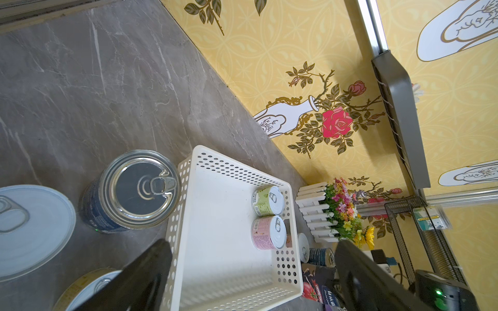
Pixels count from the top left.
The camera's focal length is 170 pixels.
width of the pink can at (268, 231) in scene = 9.4 cm.
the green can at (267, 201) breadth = 9.2 cm.
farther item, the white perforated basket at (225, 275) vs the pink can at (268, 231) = The pink can.
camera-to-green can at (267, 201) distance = 46.4 cm.
